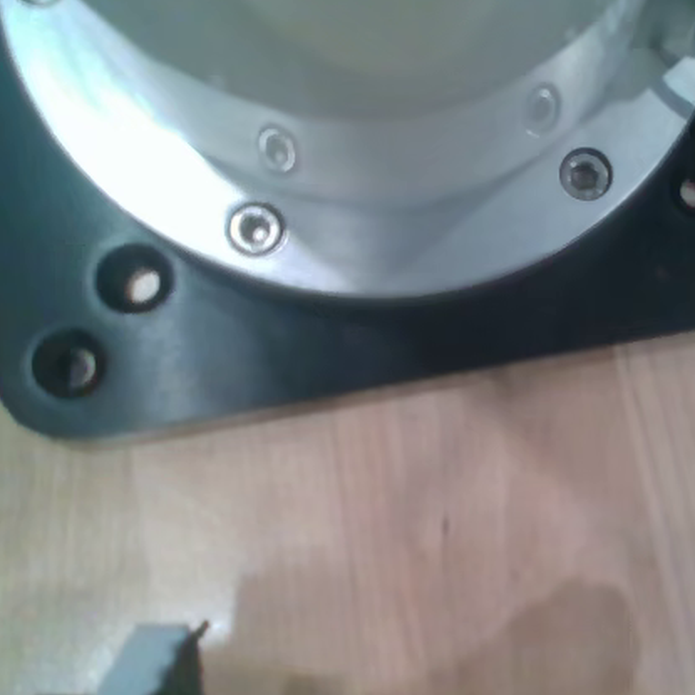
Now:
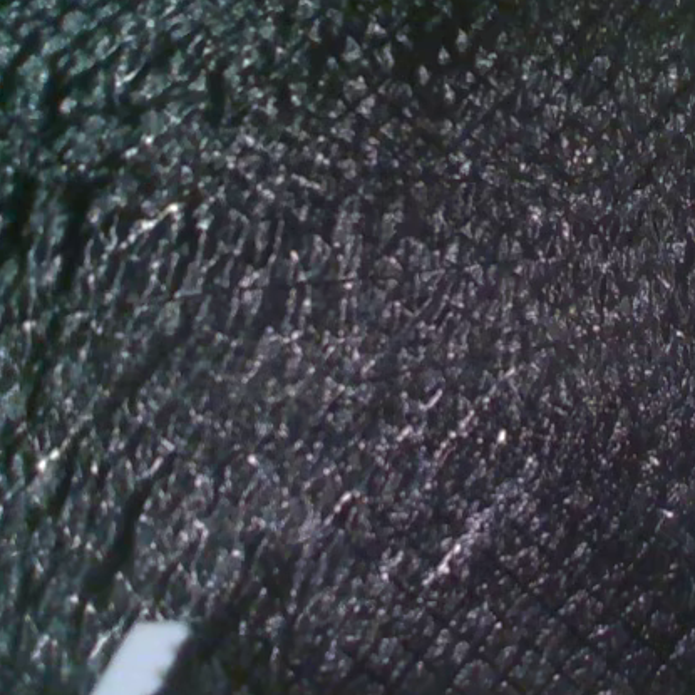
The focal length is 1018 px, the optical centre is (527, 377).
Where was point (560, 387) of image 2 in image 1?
out of view
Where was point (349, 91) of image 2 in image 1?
out of view
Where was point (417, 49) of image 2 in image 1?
out of view
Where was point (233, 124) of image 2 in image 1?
out of view
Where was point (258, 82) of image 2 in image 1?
out of view
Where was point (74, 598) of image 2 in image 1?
out of view
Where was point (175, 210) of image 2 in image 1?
out of view
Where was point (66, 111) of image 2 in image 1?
out of view
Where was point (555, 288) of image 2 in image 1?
out of view
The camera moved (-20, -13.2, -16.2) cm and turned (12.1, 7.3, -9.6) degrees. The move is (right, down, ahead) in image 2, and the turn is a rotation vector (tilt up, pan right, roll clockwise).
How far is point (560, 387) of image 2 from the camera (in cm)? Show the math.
Match in image 1: out of view, so can't triangulate
Estimated depth ≈ 24.8 cm
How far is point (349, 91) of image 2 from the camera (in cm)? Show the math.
Match in image 1: out of view, so can't triangulate
Estimated depth ≈ 26.9 cm
